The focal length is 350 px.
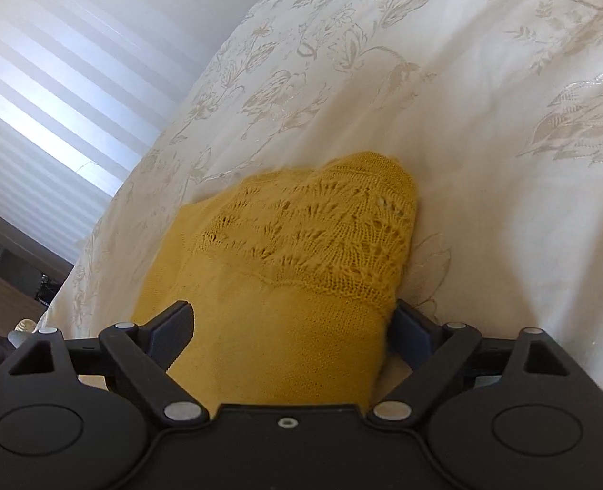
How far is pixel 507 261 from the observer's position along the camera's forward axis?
0.370ft

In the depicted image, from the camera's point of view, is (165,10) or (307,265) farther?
(165,10)

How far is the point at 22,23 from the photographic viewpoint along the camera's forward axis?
87.9 centimetres

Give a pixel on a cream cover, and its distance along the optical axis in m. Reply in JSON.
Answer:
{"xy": [499, 55], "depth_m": 0.149}

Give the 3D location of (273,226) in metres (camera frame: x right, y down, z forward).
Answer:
(-0.013, -0.008, 0.161)

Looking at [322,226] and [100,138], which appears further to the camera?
[100,138]

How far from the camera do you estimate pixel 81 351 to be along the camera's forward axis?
7.8 cm

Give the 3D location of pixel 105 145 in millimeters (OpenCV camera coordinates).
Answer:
(-796, -399, 1248)

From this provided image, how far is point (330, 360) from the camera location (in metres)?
0.107

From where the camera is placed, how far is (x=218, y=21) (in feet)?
4.006

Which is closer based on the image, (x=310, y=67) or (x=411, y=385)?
(x=411, y=385)

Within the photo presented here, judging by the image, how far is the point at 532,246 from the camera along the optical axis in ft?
0.351

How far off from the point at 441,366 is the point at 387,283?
0.047m

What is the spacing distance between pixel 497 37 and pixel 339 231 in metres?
0.150

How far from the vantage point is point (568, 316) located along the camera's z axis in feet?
0.283

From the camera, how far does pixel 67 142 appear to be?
1.178 meters

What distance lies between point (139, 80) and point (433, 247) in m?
1.430

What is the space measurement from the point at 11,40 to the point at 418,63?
5.237 ft
